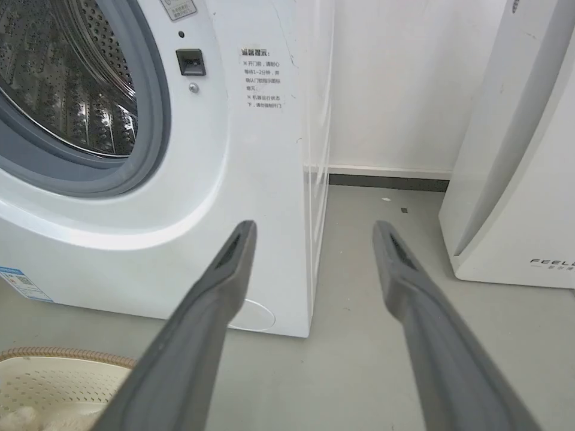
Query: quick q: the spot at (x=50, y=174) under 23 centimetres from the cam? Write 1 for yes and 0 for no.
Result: 0
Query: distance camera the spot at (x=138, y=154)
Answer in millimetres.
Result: 343 millimetres, roughly.
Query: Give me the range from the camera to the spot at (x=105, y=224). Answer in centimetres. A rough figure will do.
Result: I'd say 45 centimetres.
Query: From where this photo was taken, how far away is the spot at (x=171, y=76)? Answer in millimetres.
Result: It's 278 millimetres away.
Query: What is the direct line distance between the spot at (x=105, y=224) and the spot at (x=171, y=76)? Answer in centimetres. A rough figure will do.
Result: Just about 27 centimetres.
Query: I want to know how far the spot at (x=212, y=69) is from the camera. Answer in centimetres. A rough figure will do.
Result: About 26 centimetres.
